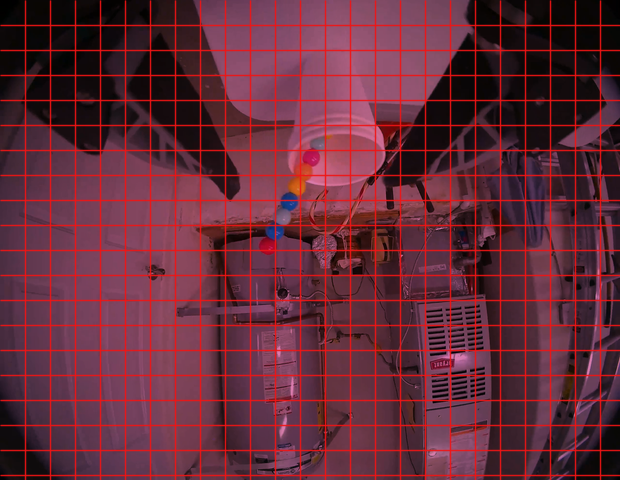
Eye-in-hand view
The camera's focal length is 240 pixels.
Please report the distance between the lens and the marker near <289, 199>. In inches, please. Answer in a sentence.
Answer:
Relative to the camera, the marker near <289, 199> sits at a depth of 9 inches.
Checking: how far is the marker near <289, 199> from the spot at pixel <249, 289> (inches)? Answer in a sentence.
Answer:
Measured point to point, the marker near <289, 199> and the spot at pixel <249, 289> are 45 inches apart.
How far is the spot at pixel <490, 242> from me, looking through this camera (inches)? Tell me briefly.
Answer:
The depth of the spot at pixel <490, 242> is 53 inches.
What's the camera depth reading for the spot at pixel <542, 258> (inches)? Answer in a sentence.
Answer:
The spot at pixel <542, 258> appears at a camera distance of 40 inches.
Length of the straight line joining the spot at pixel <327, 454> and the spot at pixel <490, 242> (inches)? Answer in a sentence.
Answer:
The straight-line distance between the spot at pixel <327, 454> and the spot at pixel <490, 242> is 76 inches.
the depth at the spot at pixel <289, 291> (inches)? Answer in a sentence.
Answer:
The estimated depth of the spot at pixel <289, 291> from the camera is 49 inches.
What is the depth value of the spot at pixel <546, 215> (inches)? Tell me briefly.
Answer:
The spot at pixel <546, 215> sits 41 inches from the camera.
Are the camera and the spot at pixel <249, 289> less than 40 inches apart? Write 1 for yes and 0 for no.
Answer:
0
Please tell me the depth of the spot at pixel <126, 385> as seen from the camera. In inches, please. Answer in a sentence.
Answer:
Along the camera's viewing axis, the spot at pixel <126, 385> is 30 inches out.
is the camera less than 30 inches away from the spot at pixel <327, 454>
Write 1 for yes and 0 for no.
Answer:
0
